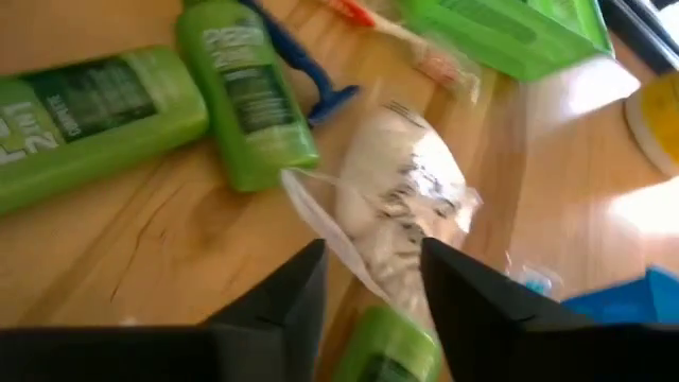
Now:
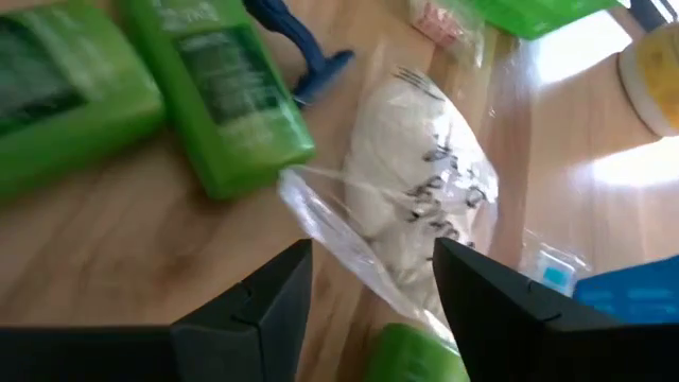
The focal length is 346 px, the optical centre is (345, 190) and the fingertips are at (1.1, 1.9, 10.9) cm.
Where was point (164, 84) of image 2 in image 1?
[210, 103]
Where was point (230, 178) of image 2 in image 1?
[250, 175]
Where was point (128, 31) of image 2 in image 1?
[190, 66]
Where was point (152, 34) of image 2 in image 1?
[205, 68]
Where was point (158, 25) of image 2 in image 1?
[210, 63]
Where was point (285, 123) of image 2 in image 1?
[296, 137]
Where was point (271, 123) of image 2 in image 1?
[284, 136]
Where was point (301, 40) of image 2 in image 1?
[316, 77]
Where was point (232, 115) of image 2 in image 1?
[256, 128]
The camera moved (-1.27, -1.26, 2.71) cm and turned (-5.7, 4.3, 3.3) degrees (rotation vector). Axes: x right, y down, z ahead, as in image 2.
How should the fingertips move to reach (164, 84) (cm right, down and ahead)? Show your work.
Same point in image 1: (210, 103)
Lens distortion: small
Corrected for the turn = (210, 103) rotated by (5.7, -4.3, -3.3) degrees = (168, 71)
Shift in y = 71 − 84 = -13 px
Pixels from centre = 71 − 190 = -119 px
Depth = (focal length × move down − pixels from centre × move ahead) ÷ shift = (346 × (-1.26) − (-119) × 2.71) ÷ (-13) = (-435.96 − (-322.49)) ÷ (-13) = -113.47 ÷ (-13) = 8.7 cm
Right of the camera = (x − centre x) × depth ÷ focal length = (164 − 345) × 8.7 ÷ 346 = -4.6 cm
Down from the camera = (y − centre y) × depth ÷ focal length = (84 − 190) × 8.7 ÷ 346 = -2.7 cm
From the fingertips = (right, down, depth) − fingertips = (-4.6, -2.7, 8.7) − (1.1, 1.9, 10.9) = (-5.7, -4.6, -2.2) cm
Would closing now pinch that exact spot? no
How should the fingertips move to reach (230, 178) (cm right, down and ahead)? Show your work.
Same point in image 1: (250, 175)
Lens distortion: small
Corrected for the turn = (250, 175) rotated by (5.7, -4.3, -3.3) degrees = (219, 146)
Shift in y = 146 − 178 = -32 px
Pixels from centre = 146 − 190 = -44 px
Depth = (focal length × move down − pixels from centre × move ahead) ÷ shift = (346 × (-1.26) − (-44) × 2.71) ÷ (-32) = (-435.96 − (-119.24)) ÷ (-32) = -316.72 ÷ (-32) = 9.9 cm
Right of the camera = (x − centre x) × depth ÷ focal length = (230 − 345) × 9.9 ÷ 346 = -3.3 cm
Down from the camera = (y − centre y) × depth ÷ focal length = (178 − 190) × 9.9 ÷ 346 = -0.3 cm
From the fingertips = (right, down, depth) − fingertips = (-3.3, -0.3, 9.9) − (1.1, 1.9, 10.9) = (-4.4, -2.2, -1.0) cm
Would closing now pinch that exact spot? no
